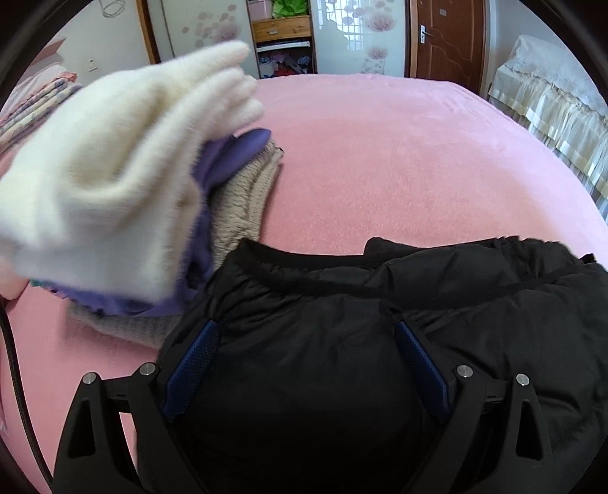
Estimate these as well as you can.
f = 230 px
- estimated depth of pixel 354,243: 23.1 centimeters
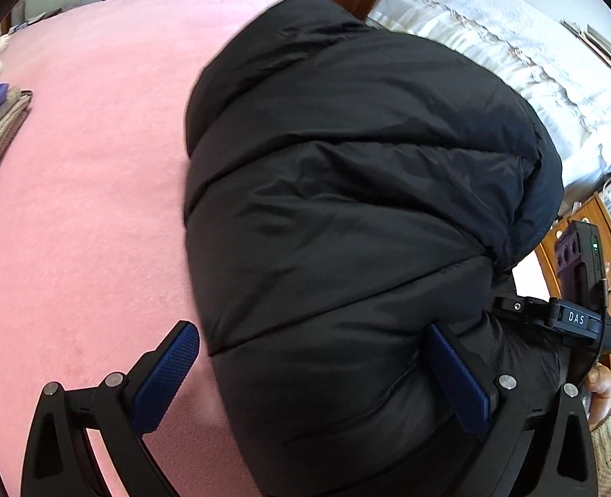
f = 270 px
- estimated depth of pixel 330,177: 9.3 centimeters
